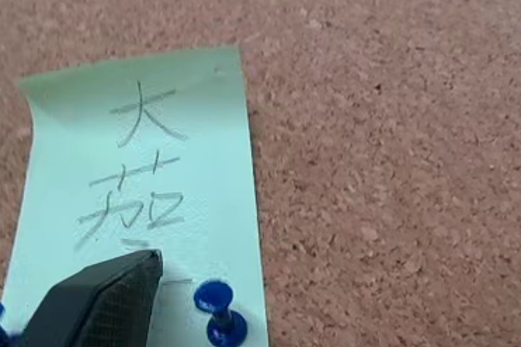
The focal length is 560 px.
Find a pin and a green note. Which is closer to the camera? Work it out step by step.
Pin: pixel (228, 328), depth ~ 9.7 cm
Green note: pixel (139, 159), depth ~ 12.6 cm
Depths: 9.7 < 12.6
Closer: pin
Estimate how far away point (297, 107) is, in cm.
13.8
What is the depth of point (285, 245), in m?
0.113
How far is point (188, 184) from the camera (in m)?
0.121
